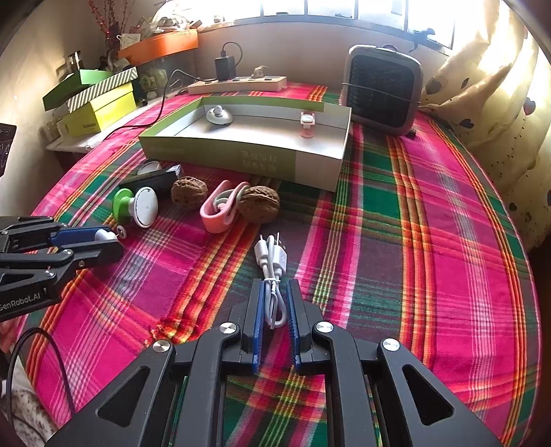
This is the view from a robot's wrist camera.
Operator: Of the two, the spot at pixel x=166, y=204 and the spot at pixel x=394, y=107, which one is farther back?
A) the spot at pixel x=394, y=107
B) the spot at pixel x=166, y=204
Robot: A
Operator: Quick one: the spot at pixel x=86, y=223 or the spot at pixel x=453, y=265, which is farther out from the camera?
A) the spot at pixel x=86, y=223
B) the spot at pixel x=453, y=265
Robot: A
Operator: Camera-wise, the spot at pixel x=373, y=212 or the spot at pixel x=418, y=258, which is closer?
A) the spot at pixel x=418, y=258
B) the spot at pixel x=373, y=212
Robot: A
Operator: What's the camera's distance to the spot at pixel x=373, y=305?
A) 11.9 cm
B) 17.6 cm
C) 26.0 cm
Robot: A
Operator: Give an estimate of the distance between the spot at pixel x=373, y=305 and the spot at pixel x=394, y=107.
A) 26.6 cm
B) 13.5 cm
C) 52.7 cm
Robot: A
